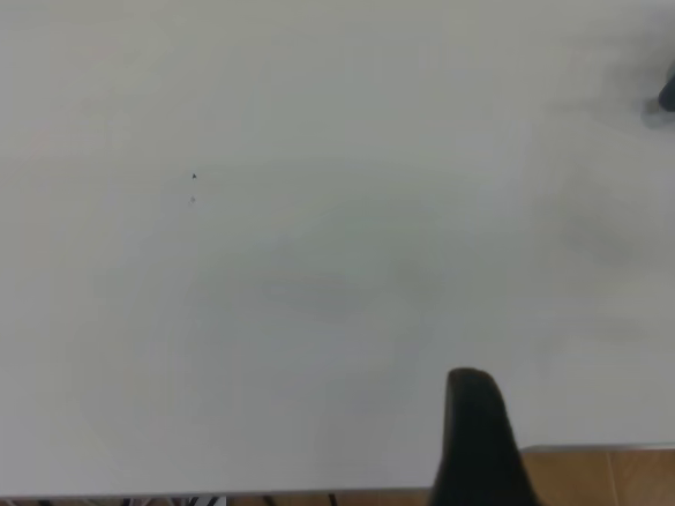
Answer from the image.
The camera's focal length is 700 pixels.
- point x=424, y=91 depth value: 23.5 inches
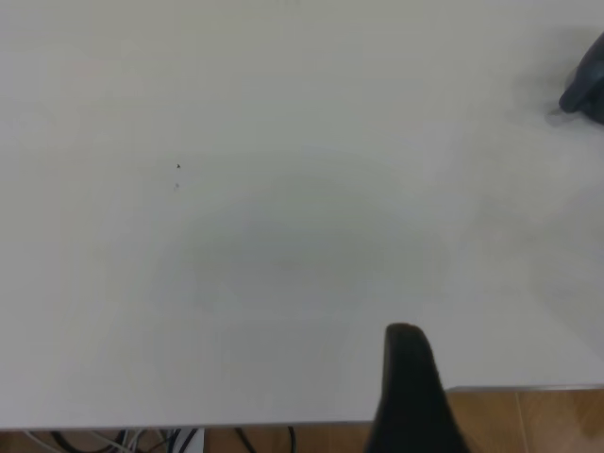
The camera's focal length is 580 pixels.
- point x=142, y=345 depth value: 19.0 inches
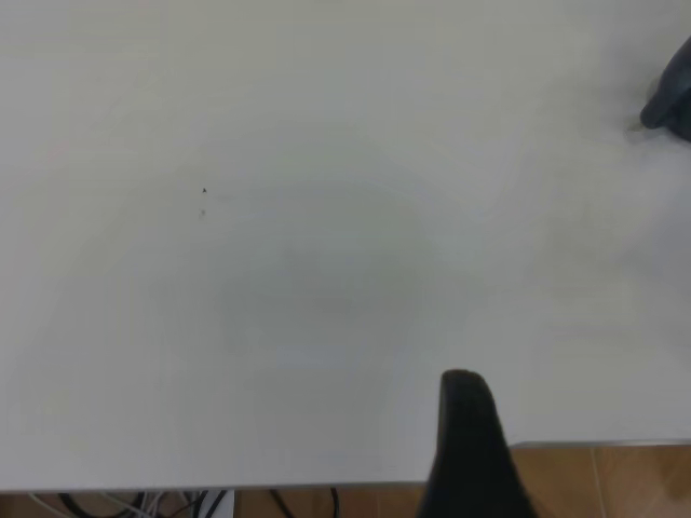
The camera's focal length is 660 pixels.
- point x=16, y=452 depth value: 18.3 inches
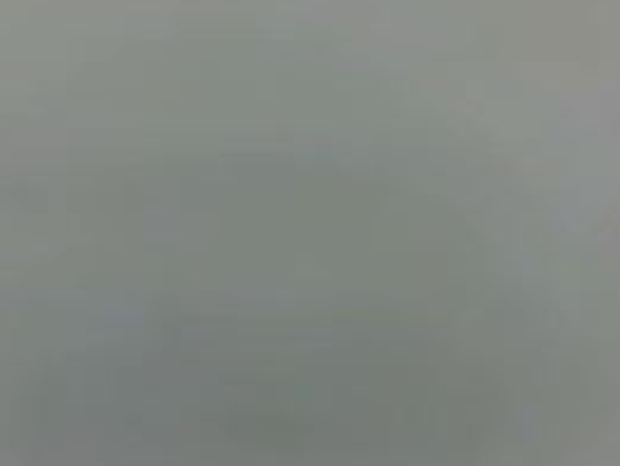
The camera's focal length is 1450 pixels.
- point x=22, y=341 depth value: 20.8 inches
